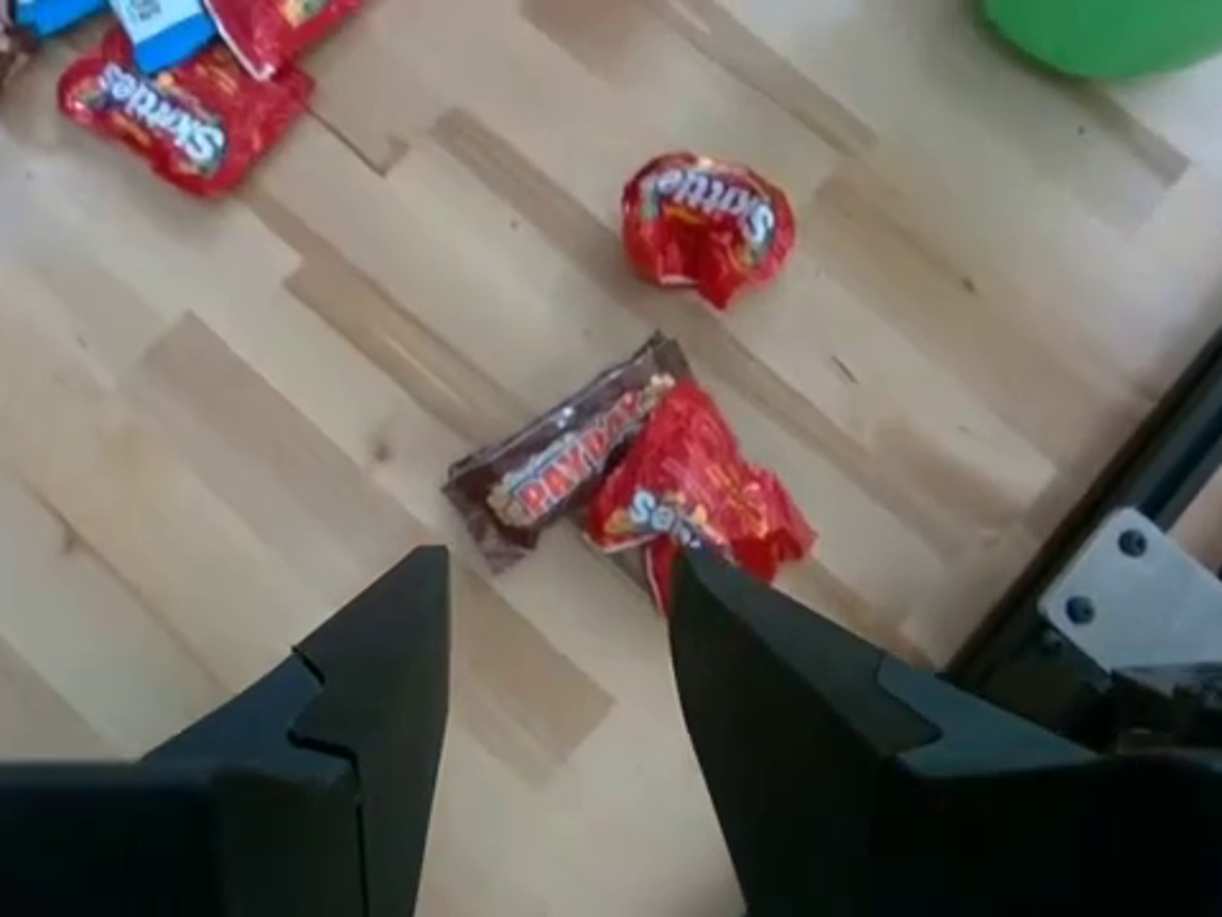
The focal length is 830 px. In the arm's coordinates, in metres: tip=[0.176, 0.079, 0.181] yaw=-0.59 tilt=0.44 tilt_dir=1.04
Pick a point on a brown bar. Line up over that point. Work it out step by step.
Brown bar: pixel (558, 459)
Spot straight below the gripper: (544, 542)
Offset right in the picture ≈ 0.004 m
Offset up in the picture ≈ 0.029 m
Picture right, in the arm's axes = (cos(yaw), sin(yaw)) = (cos(-0.59), sin(-0.59)) = (0.831, -0.556)
Picture up, in the arm's axes = (-sin(yaw), cos(yaw)) = (0.556, 0.831)
Move = offset right * picture right + offset up * picture up = 0.004 * (0.831, -0.556) + 0.029 * (0.556, 0.831) = (0.019, 0.022) m
Goal = tip + move = (0.176, 0.079) + (0.019, 0.022) = (0.195, 0.101) m
Length of the move = sqrt(0.019^2 + 0.022^2) = 0.029 m
Lined up to begin with (within 0.02 m)? 0.029 >= 0.02, so no
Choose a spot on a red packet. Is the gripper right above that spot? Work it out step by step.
Red packet: pixel (698, 500)
Spot straight below the gripper: (544, 542)
Offset right in the picture ≈ 0.051 m
Offset up in the picture ≈ 0.015 m
Picture right, in the arm's axes = (cos(yaw), sin(yaw)) = (cos(-0.59), sin(-0.59)) = (0.831, -0.556)
Picture up, in the arm's axes = (-sin(yaw), cos(yaw)) = (0.556, 0.831)
Move = offset right * picture right + offset up * picture up = 0.051 * (0.831, -0.556) + 0.015 * (0.556, 0.831) = (0.051, -0.016) m
Goal = tip + move = (0.176, 0.079) + (0.051, -0.016) = (0.227, 0.063) m
Length of the move = sqrt(0.051^2 + (-0.016)^2) = 0.053 m
Lined up (within 0.02 m)? 0.053 >= 0.02, so no
